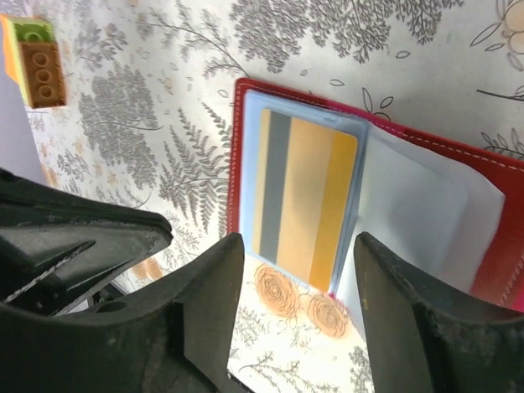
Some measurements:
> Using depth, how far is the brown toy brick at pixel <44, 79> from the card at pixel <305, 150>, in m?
0.342 m
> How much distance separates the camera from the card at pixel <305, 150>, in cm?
16.4 cm
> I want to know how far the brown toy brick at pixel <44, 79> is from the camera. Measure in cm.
36.2 cm
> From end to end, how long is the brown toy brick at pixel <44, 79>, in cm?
6.3 cm
